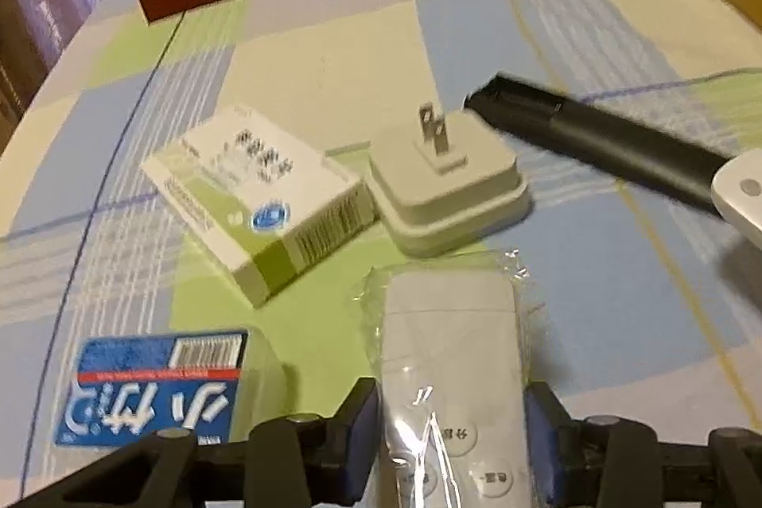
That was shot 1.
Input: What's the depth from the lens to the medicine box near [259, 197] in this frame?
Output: 26 centimeters
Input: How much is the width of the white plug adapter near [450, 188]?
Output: 6 centimeters
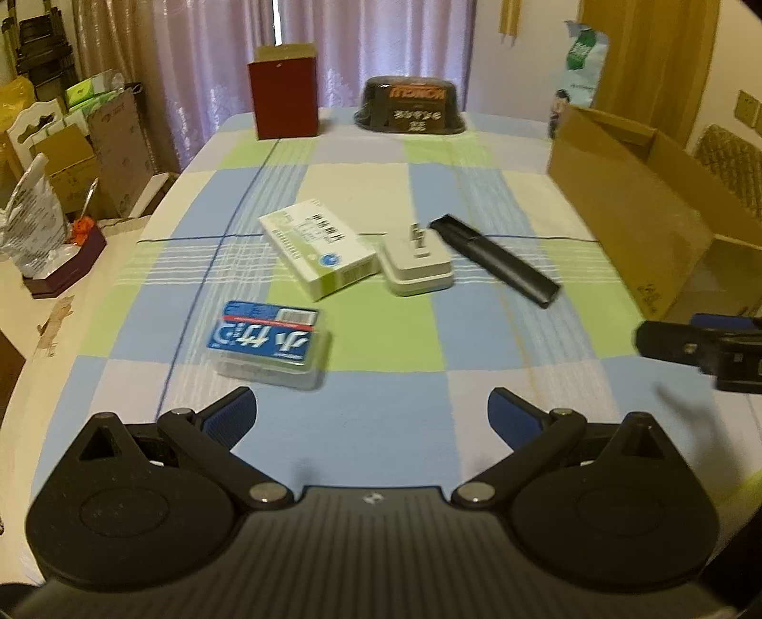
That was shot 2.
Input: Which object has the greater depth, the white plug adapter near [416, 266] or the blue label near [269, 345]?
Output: The white plug adapter
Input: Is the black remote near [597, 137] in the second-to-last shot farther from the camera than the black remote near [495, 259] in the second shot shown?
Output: No
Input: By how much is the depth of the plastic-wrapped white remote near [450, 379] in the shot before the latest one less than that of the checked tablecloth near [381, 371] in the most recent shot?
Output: 11 centimeters
